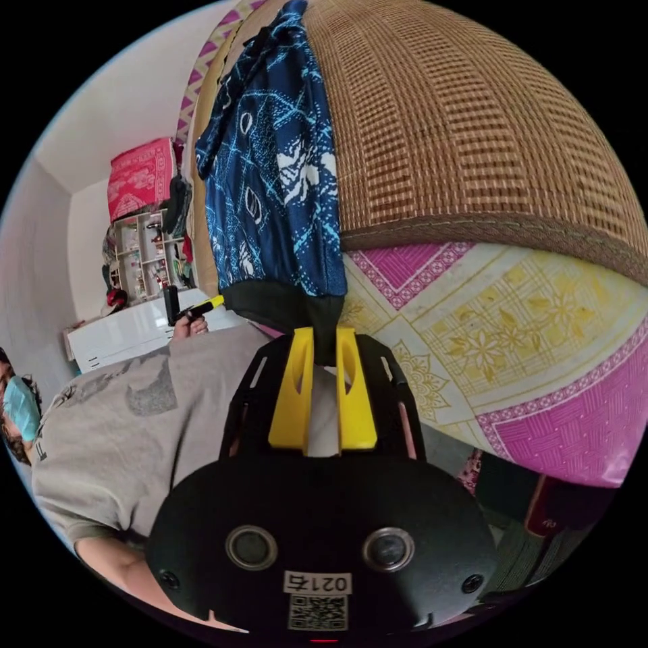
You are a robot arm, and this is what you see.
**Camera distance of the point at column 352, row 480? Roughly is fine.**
The point at column 352, row 480 sits about 4 cm away.

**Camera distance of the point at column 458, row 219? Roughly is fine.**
The point at column 458, row 219 sits about 7 cm away.

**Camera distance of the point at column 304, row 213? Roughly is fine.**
The point at column 304, row 213 sits about 12 cm away.

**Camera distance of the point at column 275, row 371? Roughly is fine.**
The point at column 275, row 371 sits about 9 cm away.

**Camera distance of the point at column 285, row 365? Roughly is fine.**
The point at column 285, row 365 sits about 9 cm away.

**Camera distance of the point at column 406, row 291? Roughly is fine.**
The point at column 406, row 291 sits about 10 cm away.

